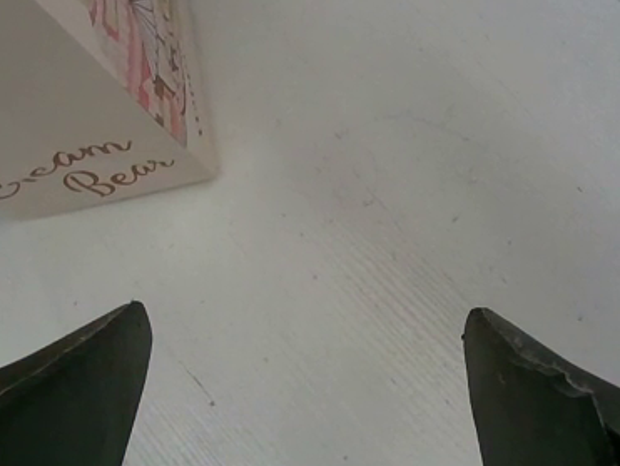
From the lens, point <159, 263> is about 348 mm away.
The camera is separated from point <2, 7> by 178 mm.
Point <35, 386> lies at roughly 95 mm from the camera.
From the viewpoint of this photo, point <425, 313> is 335 mm away.
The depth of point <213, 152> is 350 mm.
